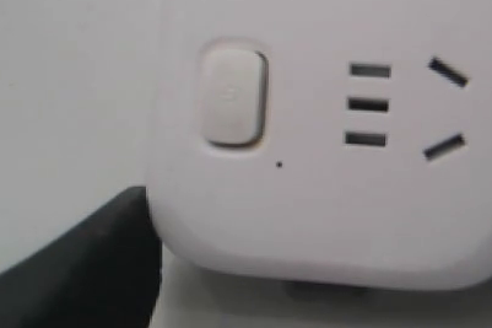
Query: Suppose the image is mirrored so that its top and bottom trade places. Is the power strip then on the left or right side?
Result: right
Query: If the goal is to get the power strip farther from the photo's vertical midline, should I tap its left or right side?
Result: left
